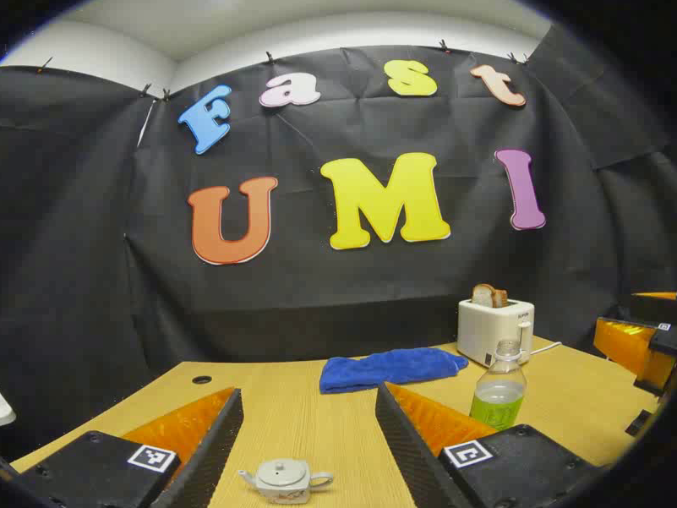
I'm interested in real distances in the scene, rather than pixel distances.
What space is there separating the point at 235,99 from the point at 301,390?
1.13 m

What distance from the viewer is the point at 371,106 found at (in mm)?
798

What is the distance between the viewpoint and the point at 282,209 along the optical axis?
756mm

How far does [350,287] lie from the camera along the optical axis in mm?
708

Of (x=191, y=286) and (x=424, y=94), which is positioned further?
(x=424, y=94)

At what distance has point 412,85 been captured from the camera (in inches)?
32.14

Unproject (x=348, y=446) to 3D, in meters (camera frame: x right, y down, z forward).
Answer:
(0.026, 0.310, 0.295)

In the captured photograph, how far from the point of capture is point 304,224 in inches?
29.33

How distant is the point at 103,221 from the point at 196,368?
2.192 ft

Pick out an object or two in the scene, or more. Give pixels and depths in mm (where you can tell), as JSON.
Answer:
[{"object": "small white teapot", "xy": [285, 481]}, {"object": "folded blue cloth", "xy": [390, 368], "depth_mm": 540}, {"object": "wooden table", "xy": [306, 426], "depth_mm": 359}, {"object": "white toaster", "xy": [494, 329], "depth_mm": 510}, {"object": "clear water bottle", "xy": [499, 388]}]

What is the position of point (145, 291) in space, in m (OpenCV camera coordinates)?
(-0.651, 0.130, 0.740)

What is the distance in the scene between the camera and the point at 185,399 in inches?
16.88

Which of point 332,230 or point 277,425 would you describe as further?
point 332,230

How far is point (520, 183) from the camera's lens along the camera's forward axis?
75.3cm

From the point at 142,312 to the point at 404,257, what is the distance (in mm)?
872

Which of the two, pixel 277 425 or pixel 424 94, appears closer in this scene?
pixel 277 425

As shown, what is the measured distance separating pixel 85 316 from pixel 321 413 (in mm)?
787

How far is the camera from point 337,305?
27.44 inches
